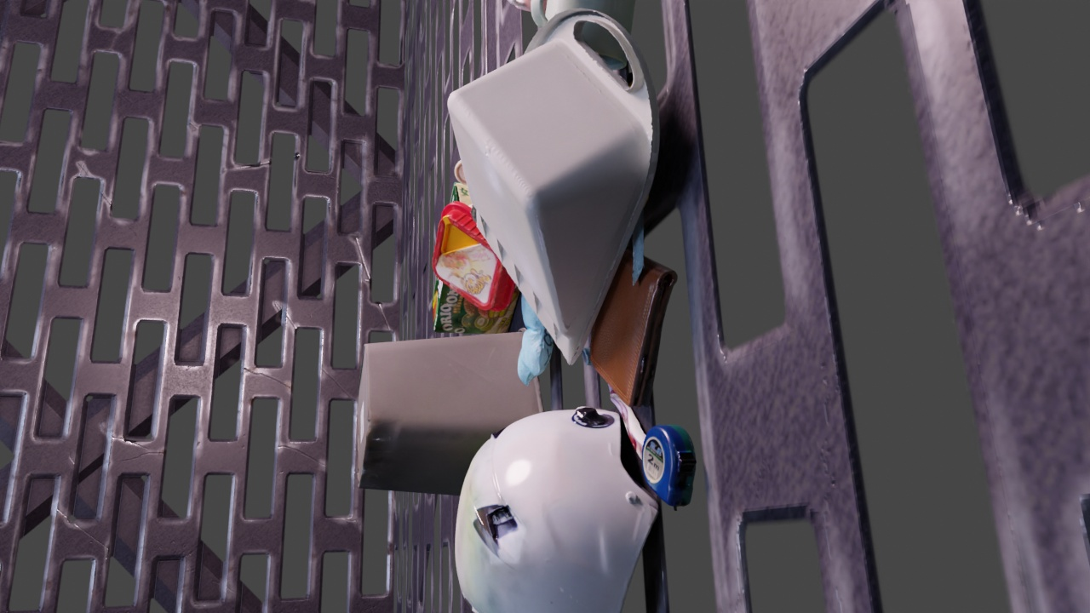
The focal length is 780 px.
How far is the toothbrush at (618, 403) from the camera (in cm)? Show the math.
Edges: (586, 348), (643, 446)
Physical size across the view ≈ 10.4 cm
Apparent size = √((643 − 586)² + (446 − 348)²) = 113 px
Distance = focal length × physical size ÷ apparent size = 780 × 10.4 ÷ 113 = 71.8 cm
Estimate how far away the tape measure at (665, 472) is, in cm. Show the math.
Edges: (674, 425), (674, 509)
Physical size across the view ≈ 6.3 cm
Apparent size = 509 − 425 = 84 px
Distance = focal length × physical size ÷ apparent size = 780 × 6.3 ÷ 84 = 58.5 cm
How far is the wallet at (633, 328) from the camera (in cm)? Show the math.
Edges: (654, 260), (623, 401)
Physical size across the view ≈ 12.5 cm
Apparent size = √((654 − 623)² + (401 − 260)²) = 144 px
Distance = focal length × physical size ÷ apparent size = 780 × 12.5 ÷ 144 = 67.7 cm
